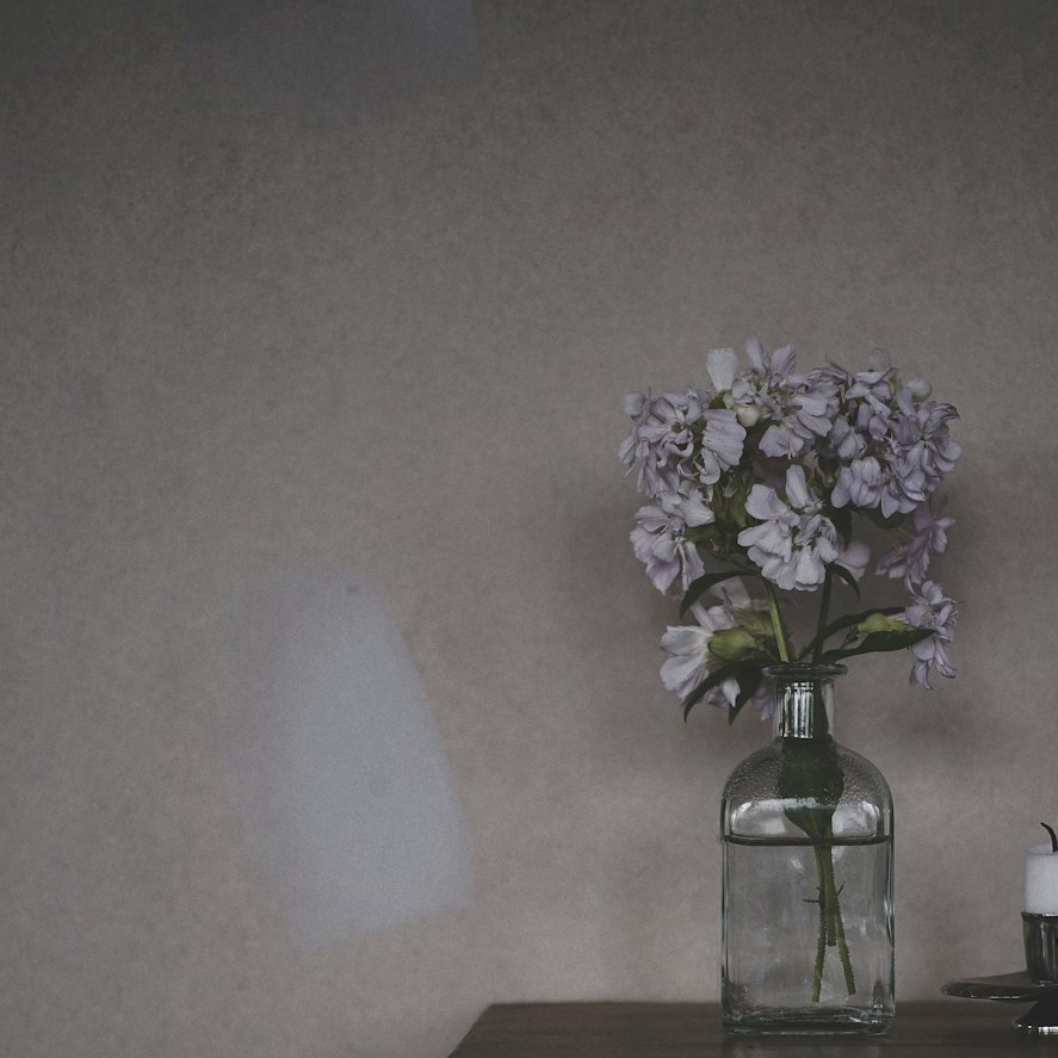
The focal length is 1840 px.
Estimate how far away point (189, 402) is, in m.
1.064
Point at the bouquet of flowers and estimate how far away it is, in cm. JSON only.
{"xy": [789, 515], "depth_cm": 88.0}
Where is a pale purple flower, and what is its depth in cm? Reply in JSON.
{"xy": [796, 536], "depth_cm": 88.3}
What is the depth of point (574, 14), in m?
1.068
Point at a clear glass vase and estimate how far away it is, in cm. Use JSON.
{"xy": [806, 876], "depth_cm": 90.5}
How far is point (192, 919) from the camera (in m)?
1.054
